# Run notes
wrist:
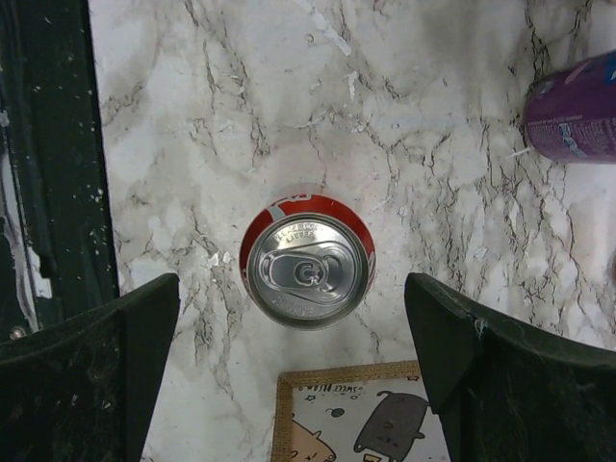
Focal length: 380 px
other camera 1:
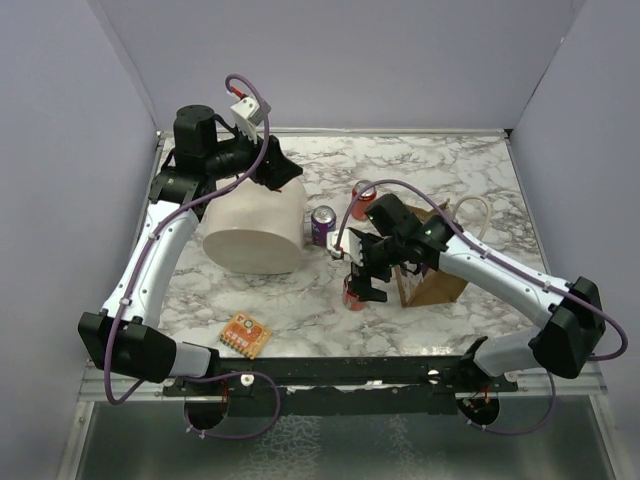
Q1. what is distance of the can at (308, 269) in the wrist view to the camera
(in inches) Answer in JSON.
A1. {"estimate_in": 6.5}

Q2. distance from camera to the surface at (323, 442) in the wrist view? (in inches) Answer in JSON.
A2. {"estimate_in": 9.4}

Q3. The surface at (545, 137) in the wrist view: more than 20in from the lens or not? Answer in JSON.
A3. {"estimate": false}

